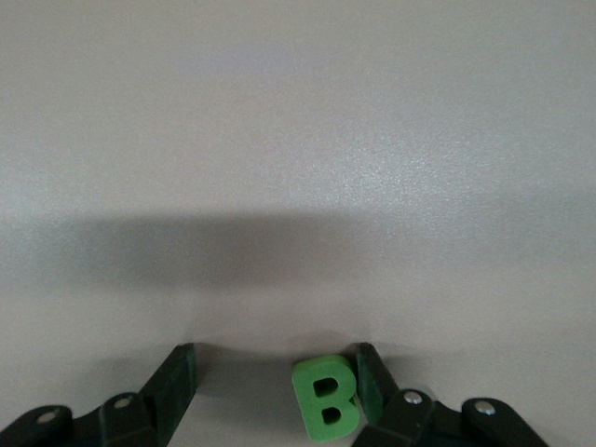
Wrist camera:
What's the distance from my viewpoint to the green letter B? 5.7 in
